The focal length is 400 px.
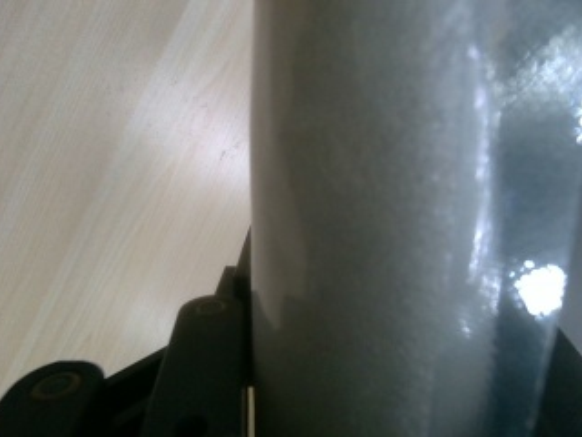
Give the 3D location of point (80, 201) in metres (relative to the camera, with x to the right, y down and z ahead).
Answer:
(-0.122, -0.010, 0.232)

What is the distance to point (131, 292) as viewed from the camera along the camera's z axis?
330mm

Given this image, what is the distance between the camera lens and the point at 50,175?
205 mm

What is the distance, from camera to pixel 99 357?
32.7 cm

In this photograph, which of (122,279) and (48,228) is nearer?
(48,228)

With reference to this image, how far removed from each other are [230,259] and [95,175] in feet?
0.972

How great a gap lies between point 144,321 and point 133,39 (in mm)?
255

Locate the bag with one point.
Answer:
(408, 210)

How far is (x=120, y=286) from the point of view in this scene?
31.0 cm

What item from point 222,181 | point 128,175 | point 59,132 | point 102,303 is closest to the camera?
point 59,132

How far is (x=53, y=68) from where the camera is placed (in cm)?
18.1

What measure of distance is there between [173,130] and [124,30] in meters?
0.085

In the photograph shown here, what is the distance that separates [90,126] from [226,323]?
0.184 meters

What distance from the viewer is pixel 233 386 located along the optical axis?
58mm

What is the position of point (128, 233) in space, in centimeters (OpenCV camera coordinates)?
(-11.7, 1.1, 28.8)

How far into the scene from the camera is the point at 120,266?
29.9 centimetres

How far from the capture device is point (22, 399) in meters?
0.058

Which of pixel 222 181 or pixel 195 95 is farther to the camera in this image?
pixel 222 181
